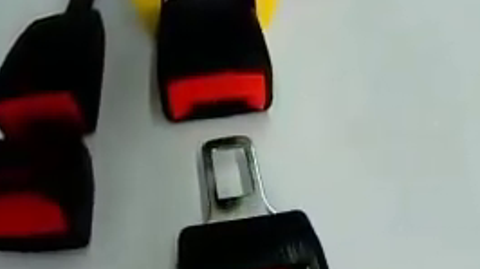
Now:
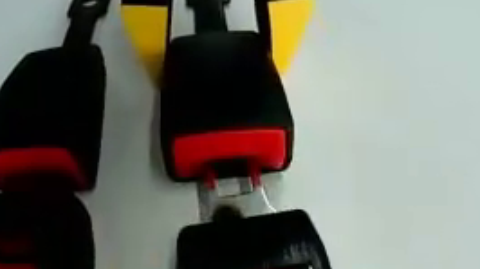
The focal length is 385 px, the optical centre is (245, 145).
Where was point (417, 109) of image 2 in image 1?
[396, 59]
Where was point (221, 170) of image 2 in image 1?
[211, 111]
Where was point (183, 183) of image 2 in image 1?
[177, 123]
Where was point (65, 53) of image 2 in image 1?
[68, 18]
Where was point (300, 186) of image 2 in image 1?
[282, 125]
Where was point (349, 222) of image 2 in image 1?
[328, 157]
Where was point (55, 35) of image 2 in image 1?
[58, 4]
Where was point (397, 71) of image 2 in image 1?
[378, 26]
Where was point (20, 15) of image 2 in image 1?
out of view
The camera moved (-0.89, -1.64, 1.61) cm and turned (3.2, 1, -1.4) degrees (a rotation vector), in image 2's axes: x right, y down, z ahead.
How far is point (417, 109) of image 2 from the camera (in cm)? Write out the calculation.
Same point in image 1: (396, 59)
Lens distortion: too large to triangulate
Estimated depth ≈ 19.2 cm
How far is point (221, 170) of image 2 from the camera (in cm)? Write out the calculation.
Same point in image 1: (211, 111)
Lens distortion: small
Without the rotation = (211, 111) rotated by (-3.2, -1, 1.4) degrees = (205, 132)
Disparity in y = 132 - 170 = -38 px
Pixels from centre = 132 - 145 = -13 px
Depth = (focal length × move down - pixels from centre × move ahead) / disparity = (385 × (-1.64) - (-13) × 1.61) / (-38) = (-631.4 - (-20.93)) / (-38) = -610.47 / (-38) = 16.1 cm
